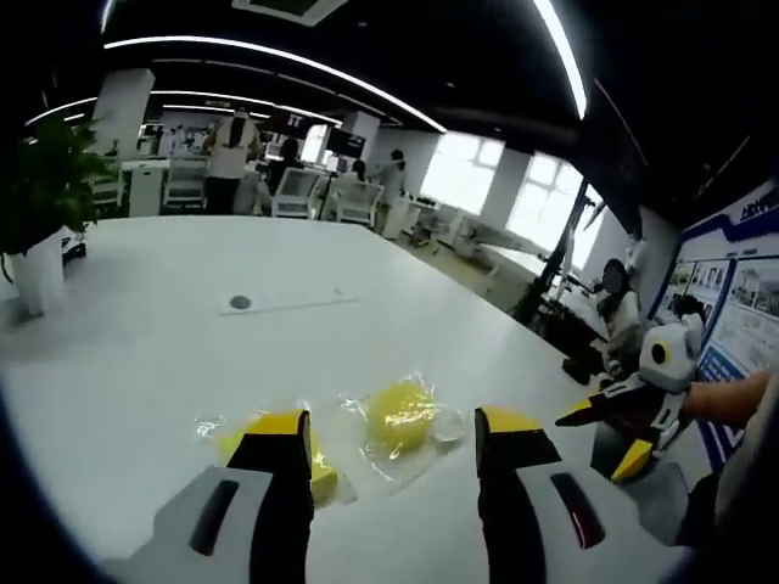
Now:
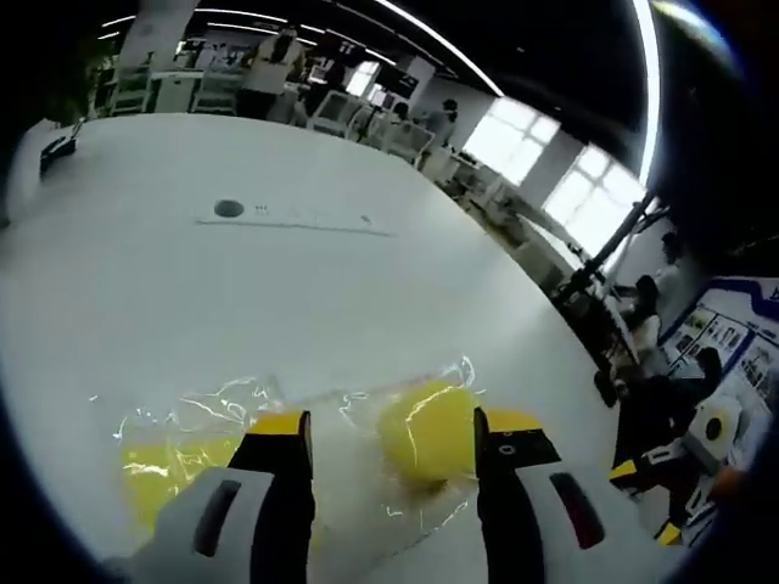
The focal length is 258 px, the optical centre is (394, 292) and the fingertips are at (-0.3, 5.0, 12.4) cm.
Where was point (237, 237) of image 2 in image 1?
[253, 323]
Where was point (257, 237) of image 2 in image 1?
[265, 319]
